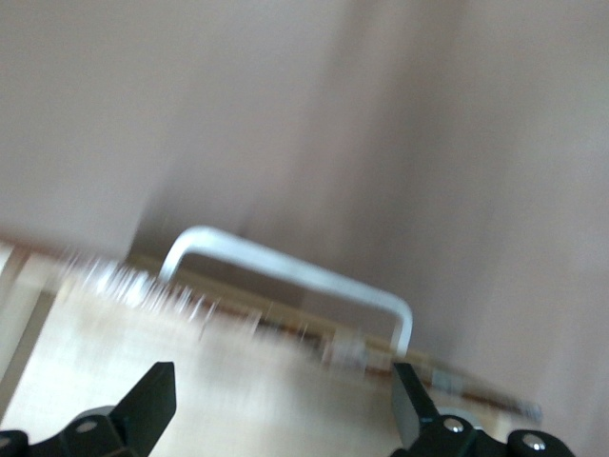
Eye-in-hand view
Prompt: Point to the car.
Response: not in the image

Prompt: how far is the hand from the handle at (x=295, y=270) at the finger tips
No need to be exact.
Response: 0.22 metres

